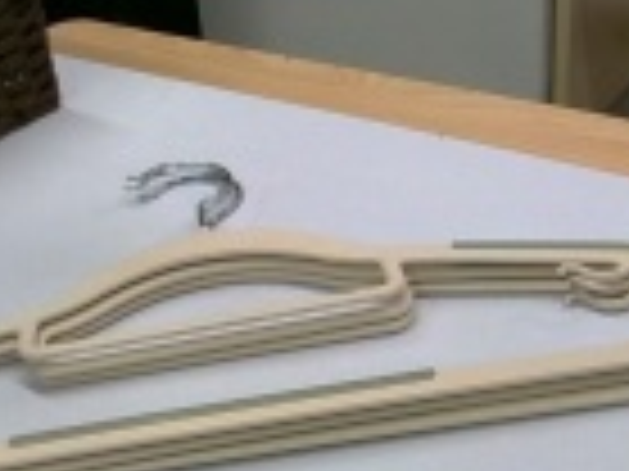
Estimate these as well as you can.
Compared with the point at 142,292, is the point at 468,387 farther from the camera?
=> Nope
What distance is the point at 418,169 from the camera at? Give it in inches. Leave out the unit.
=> 19.6
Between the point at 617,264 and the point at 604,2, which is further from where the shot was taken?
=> point at 604,2
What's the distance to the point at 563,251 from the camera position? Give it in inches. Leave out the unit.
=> 16.4
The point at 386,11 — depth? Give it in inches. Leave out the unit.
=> 69.0
